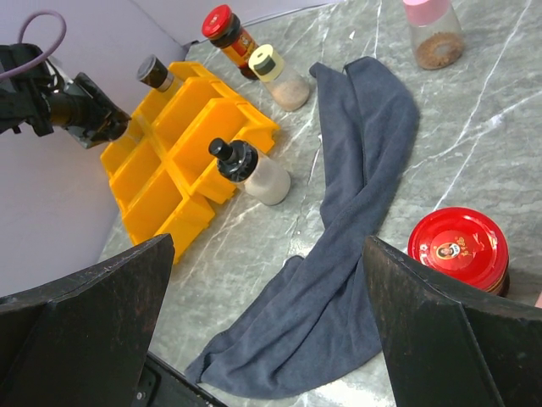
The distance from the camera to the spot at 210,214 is 58.9 centimeters.
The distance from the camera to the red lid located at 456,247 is 24.1 centimeters.
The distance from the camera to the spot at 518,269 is 32.7 centimeters.
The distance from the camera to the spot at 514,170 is 36.0 centimeters.
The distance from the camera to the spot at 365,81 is 50.1 centimeters.
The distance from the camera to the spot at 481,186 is 37.2 centimeters.
